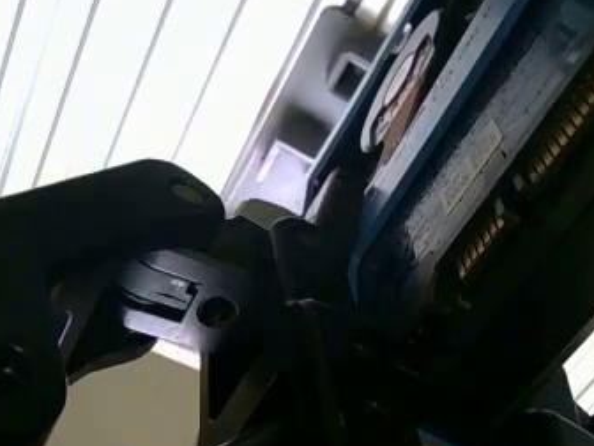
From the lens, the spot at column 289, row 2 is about 0.445 m away.
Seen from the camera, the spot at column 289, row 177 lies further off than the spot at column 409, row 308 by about 0.377 m.
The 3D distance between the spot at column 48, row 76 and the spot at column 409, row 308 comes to 0.437 m.
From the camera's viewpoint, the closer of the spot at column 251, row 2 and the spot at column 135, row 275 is the spot at column 135, row 275.
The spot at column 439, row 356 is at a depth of 0.103 m.
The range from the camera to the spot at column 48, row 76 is 0.489 m.
